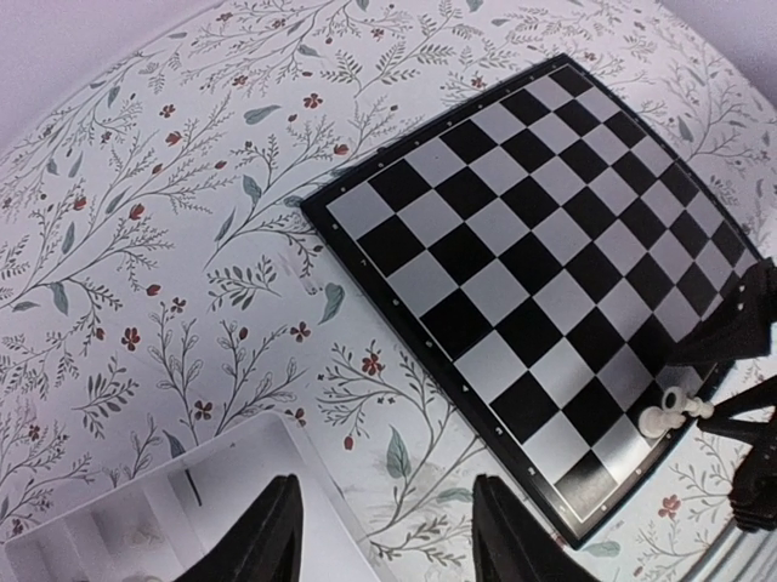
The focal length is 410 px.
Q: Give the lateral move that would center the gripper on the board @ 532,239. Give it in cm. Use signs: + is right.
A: +9.4
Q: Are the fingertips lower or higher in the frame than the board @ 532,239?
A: lower
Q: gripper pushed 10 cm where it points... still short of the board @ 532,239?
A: yes
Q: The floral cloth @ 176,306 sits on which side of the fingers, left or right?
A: left
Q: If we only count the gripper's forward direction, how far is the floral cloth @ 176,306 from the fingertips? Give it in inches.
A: 6.7
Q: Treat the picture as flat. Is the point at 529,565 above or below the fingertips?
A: below
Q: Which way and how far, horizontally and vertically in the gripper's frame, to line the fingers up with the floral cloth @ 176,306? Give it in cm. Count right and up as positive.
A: [-14.7, -4.0]
